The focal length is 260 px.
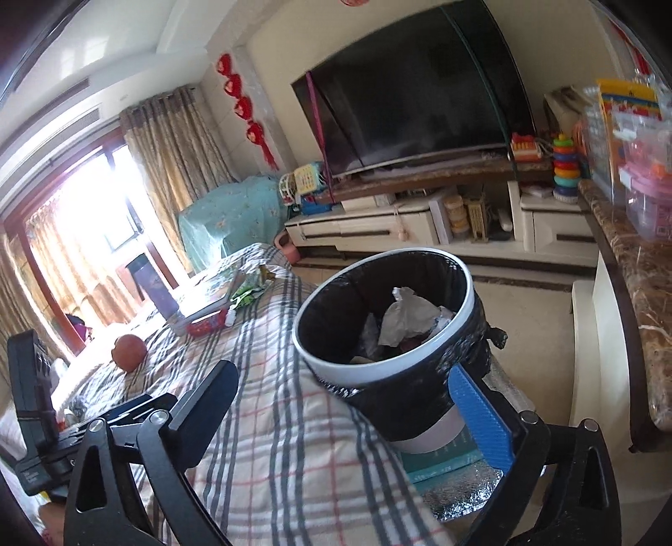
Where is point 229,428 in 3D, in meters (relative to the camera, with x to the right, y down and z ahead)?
(-0.117, 0.145, 0.222)

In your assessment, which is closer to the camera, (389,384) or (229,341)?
(389,384)

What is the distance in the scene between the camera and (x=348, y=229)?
1452mm

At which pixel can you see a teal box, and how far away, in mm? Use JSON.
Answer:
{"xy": [441, 458], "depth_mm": 298}

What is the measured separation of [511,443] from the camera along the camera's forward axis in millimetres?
55

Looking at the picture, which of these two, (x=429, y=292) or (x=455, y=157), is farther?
(x=455, y=157)

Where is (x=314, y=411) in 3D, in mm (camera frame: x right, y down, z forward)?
(-24, 108, 208)

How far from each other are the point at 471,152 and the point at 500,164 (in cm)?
21.4

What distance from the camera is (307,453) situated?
0.570 feet

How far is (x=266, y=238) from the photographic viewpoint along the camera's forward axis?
1.850 m

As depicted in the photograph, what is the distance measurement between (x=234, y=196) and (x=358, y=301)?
1951 millimetres

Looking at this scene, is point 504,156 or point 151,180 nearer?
point 504,156

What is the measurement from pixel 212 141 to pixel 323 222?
190.4 centimetres

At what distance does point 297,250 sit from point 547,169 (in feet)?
5.611

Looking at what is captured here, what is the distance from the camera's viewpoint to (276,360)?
0.928 ft

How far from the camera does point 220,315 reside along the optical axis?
0.411 metres

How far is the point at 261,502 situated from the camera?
14.5 centimetres

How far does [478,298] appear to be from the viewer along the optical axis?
0.226m

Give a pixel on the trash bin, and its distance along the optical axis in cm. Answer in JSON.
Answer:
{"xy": [384, 336], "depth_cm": 32.0}
